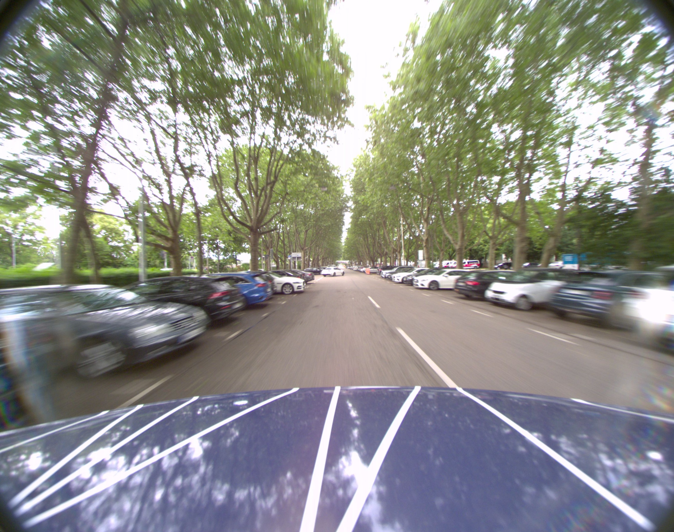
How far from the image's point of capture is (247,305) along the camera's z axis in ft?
28.6

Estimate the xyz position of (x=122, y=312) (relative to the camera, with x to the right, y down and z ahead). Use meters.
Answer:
(-4.11, 0.84, 4.50)

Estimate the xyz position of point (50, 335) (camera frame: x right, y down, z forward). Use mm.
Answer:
(-4210, 981, 3457)

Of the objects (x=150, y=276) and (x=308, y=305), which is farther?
(x=150, y=276)

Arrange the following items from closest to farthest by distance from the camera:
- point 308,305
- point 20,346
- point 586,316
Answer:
point 20,346
point 586,316
point 308,305

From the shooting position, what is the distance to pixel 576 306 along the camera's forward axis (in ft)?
20.7

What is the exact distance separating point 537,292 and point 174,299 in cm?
1140

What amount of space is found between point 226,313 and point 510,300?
932cm

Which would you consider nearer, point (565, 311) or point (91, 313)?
point (91, 313)

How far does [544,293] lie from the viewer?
8.25 meters

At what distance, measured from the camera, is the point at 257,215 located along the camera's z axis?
2028 centimetres

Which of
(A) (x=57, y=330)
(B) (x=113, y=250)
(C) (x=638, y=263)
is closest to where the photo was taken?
(A) (x=57, y=330)

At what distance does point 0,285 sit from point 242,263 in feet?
105

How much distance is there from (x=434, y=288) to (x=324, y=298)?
24.7 ft

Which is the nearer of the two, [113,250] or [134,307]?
[134,307]

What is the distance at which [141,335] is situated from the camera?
3.71 metres

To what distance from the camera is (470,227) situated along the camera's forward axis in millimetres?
39447

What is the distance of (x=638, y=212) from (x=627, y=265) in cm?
325

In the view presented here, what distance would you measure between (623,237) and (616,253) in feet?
3.78

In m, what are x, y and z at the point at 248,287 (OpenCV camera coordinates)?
(-3.40, 0.71, 8.92)

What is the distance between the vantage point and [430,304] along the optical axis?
1030cm

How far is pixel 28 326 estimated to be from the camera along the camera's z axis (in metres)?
4.06

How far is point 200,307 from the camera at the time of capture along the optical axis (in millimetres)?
6007
